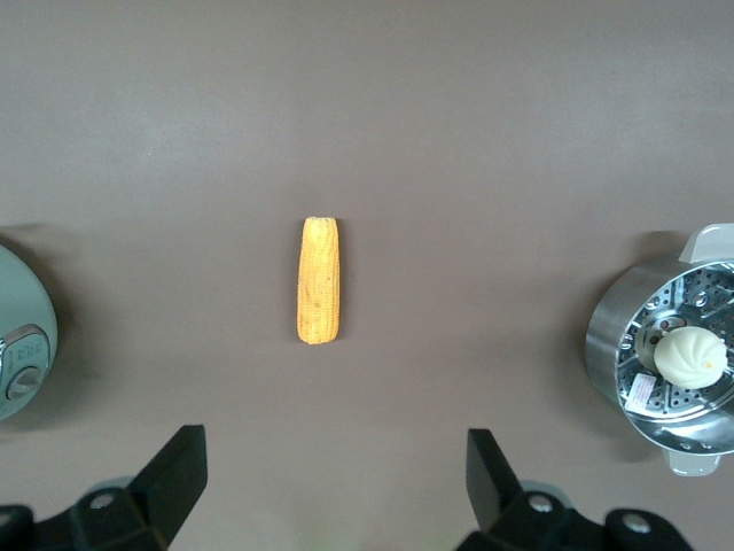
how far in front of the tool tip is the yellow corn cob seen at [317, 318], along the approach
Roughly is fine. Don't use digits. three hundred sixty-three millimetres
Side of the yellow corn cob with respect to the end effector: left or right? left
